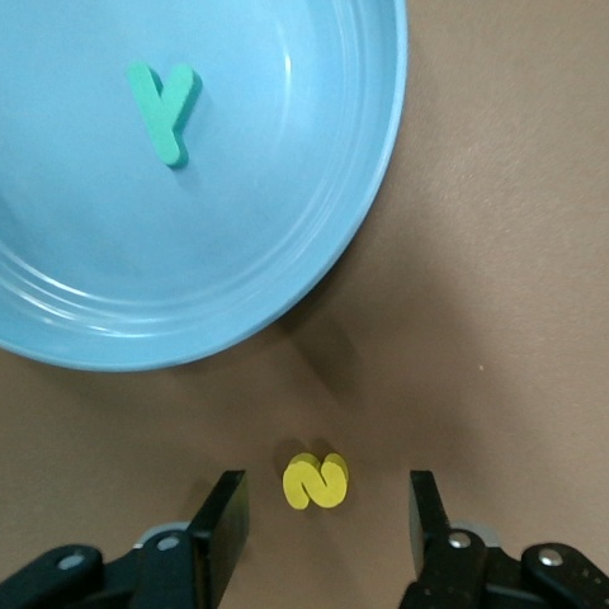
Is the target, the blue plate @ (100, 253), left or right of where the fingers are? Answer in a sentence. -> To grasp the blue plate @ (100, 253), the jaws have to slide left.
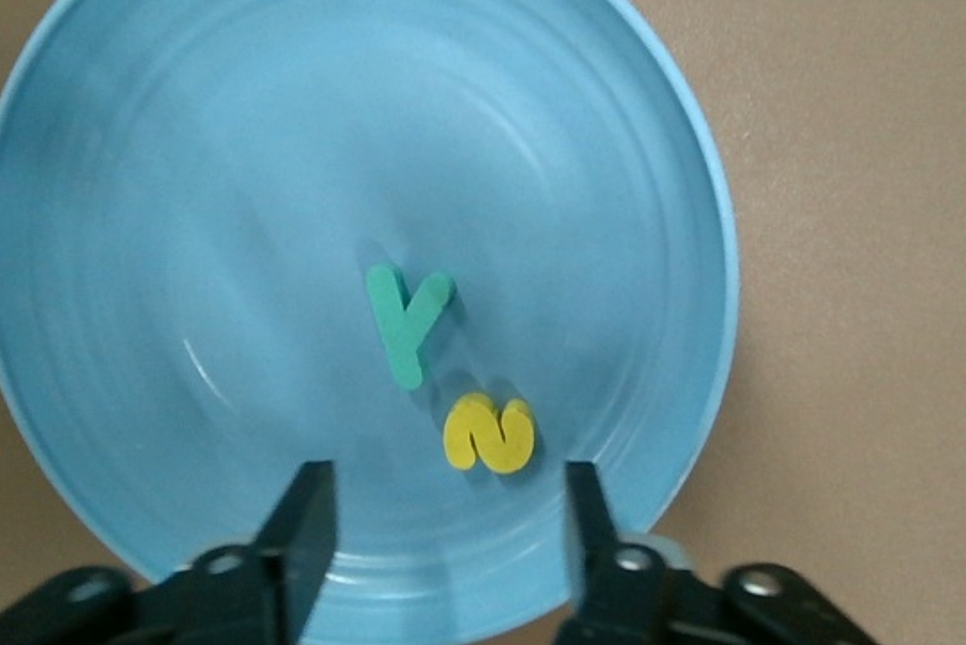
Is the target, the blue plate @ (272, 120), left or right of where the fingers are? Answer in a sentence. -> To grasp the blue plate @ (272, 120), the jaws have to slide left.
